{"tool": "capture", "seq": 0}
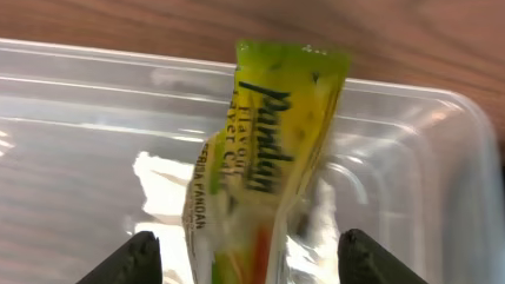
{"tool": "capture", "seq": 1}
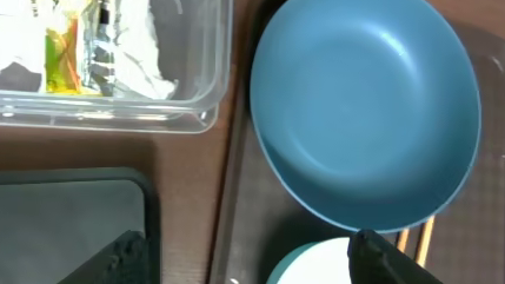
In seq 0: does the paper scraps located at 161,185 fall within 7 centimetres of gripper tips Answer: no
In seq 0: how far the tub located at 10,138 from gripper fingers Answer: approx. 21.2 centimetres
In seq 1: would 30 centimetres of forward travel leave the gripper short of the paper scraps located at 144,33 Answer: no
